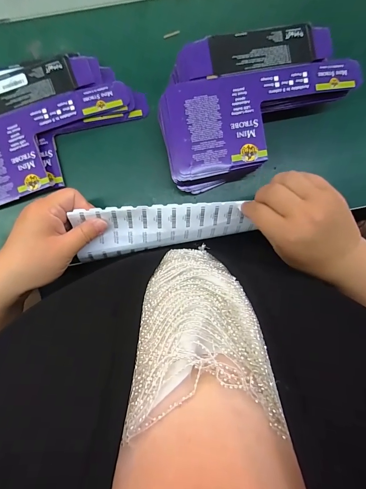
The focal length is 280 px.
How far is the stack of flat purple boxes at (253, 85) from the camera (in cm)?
32.8
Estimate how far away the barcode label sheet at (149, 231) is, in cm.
32.1
